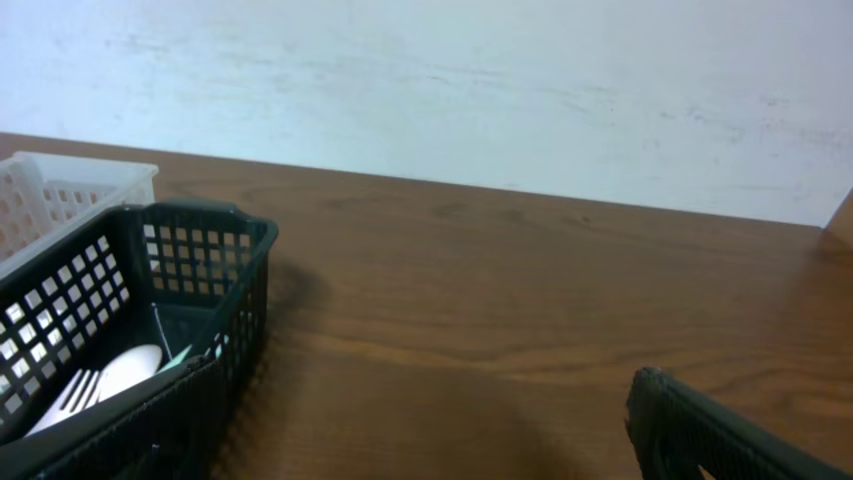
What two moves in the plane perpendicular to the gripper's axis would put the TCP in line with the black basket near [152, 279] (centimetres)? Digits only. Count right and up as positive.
(-21.4, -9.8)
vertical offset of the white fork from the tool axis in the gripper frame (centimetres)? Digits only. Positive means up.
-12.8
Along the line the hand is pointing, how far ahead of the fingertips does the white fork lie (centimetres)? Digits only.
12.6
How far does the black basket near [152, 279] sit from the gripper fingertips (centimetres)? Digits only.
32.3
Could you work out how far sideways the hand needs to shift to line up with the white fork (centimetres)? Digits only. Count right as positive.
-21.3
